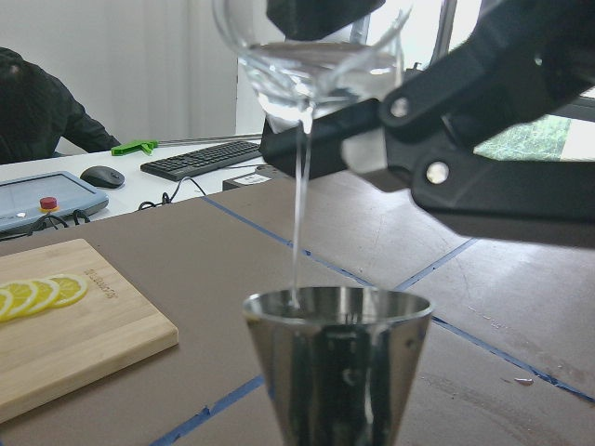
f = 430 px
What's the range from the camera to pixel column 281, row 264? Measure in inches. 22.7 in.
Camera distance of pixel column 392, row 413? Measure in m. 0.123 m.
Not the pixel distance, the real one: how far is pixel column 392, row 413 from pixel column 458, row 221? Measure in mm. 58 mm.
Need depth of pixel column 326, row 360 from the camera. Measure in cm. 10.9 cm.
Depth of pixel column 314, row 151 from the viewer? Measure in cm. 16.5 cm.
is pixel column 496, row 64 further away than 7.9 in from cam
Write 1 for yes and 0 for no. 0
